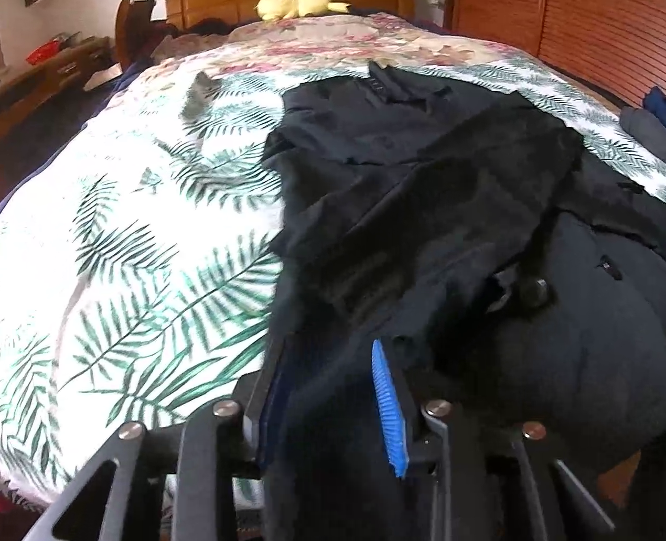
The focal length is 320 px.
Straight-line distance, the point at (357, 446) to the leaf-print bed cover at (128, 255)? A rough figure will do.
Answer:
21 centimeters
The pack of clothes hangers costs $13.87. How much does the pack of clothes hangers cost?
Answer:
The pack of clothes hangers costs $13.87.
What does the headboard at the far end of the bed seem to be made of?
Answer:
Brown wood
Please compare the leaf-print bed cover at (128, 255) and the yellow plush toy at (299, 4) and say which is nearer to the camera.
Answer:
The leaf-print bed cover
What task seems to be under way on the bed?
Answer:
Dark clothing seems to be being handled or folded on the bed.
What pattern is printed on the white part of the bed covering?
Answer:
Green fern-like leaves
